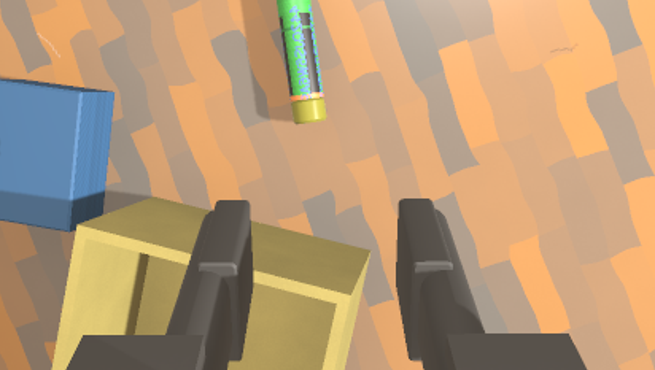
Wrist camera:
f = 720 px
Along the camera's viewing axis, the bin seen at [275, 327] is 13 inches out.
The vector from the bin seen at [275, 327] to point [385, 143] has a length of 4 inches.
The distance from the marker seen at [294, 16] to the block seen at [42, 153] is 5 inches.
